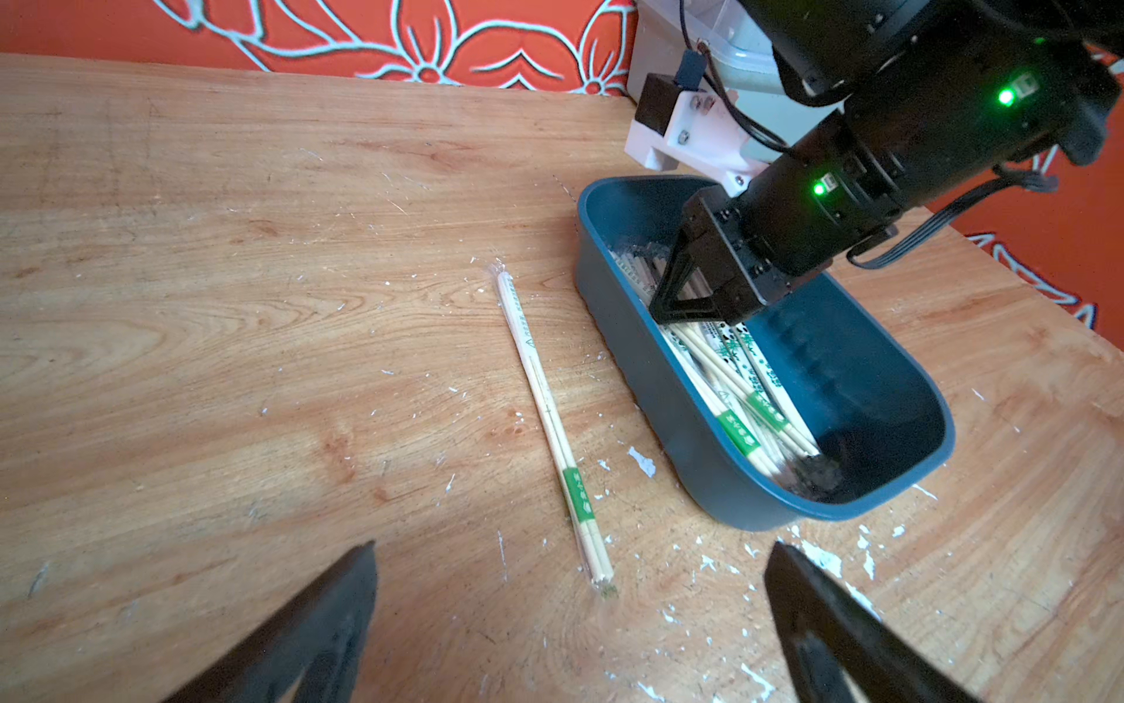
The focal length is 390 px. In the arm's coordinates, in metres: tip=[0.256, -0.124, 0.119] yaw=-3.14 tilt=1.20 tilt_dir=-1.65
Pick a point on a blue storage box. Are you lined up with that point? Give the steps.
Blue storage box: pixel (868, 399)
Going straight down, the gripper lands at: (516, 631)
Error right in the image ≈ 0.222 m
Error up in the image ≈ 0.123 m
Image right, in the arm's axes = (cos(yaw), sin(yaw)) = (cos(-3.14), sin(-3.14)) = (-1.000, -0.002)
Image up, in the arm's axes = (-sin(yaw), cos(yaw)) = (0.002, -1.000)
Move = error right × image right + error up × image up = 0.222 × (-1.000, -0.002) + 0.123 × (0.002, -1.000) = (-0.222, -0.123) m
New position = tip + move = (0.256, -0.124) + (-0.222, -0.123) = (0.034, -0.247) m
Length of the move = √((-0.222)² + (-0.123)²) = 0.254 m
Lined up (within 0.02 m)? 0.254 ≥ 0.02, so no
